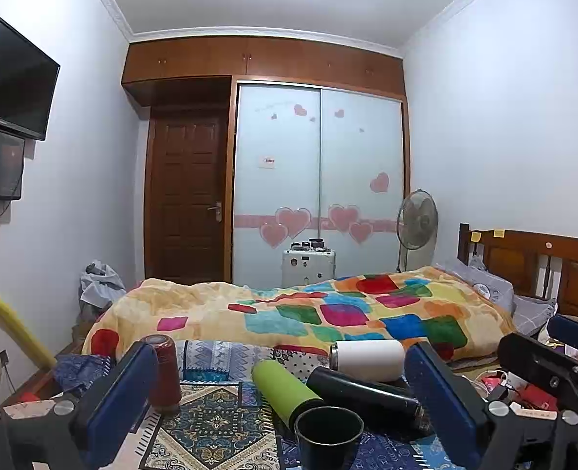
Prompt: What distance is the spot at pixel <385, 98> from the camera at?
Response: 95.2 inches

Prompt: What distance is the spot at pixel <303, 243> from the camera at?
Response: 87.7 inches

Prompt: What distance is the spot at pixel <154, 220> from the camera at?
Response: 110.6 inches

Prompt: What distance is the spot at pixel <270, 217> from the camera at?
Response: 93.3 inches

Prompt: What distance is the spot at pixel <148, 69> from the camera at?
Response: 83.1 inches

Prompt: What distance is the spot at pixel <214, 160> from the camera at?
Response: 112.1 inches

